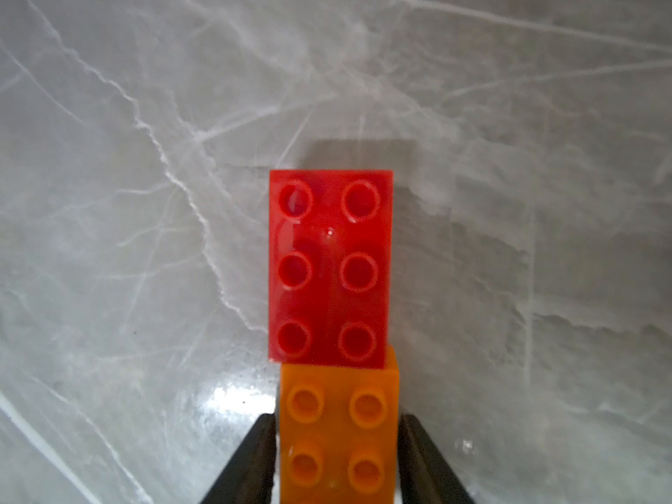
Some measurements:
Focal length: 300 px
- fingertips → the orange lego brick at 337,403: 0.023 m.
